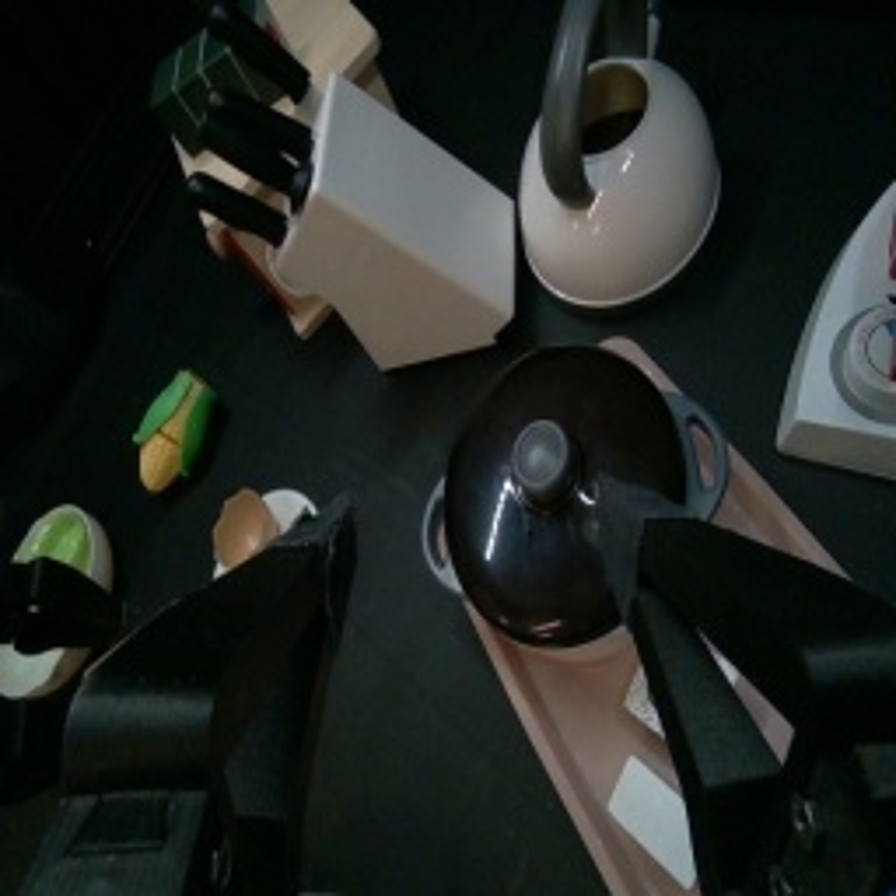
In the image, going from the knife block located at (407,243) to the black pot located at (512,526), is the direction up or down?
down

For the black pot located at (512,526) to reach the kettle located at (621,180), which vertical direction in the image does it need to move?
up

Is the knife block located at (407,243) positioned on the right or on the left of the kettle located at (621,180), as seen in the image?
left

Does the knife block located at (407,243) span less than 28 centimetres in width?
yep

